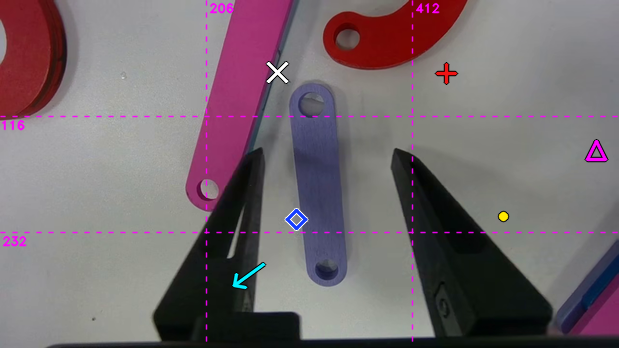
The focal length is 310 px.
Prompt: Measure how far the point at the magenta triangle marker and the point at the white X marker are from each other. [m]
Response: 0.132

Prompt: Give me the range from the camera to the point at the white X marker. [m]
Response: 0.131

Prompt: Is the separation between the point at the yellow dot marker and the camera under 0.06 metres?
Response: no

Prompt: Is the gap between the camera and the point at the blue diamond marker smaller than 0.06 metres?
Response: no

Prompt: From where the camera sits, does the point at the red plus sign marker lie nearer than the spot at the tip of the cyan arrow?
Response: no

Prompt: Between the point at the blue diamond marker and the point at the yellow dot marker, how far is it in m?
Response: 0.089

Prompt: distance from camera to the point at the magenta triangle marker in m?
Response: 0.123

